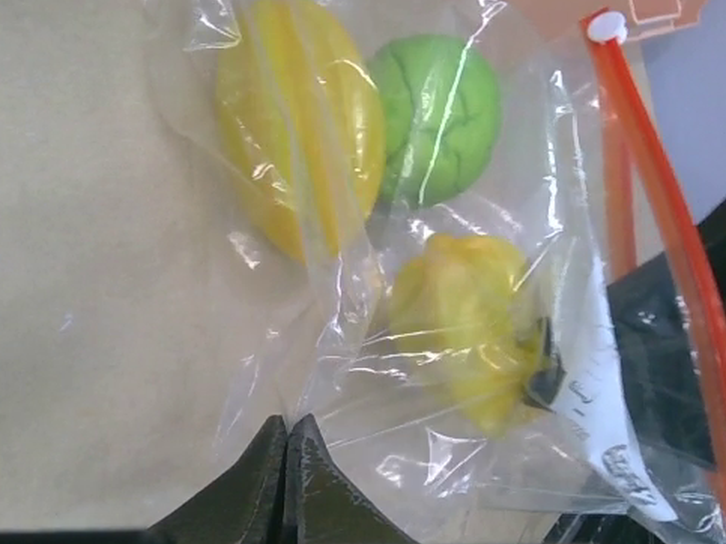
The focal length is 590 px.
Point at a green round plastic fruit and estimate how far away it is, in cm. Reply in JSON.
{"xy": [439, 90], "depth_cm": 22.2}
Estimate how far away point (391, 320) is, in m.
0.223
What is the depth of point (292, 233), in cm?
21.9
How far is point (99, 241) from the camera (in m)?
0.196
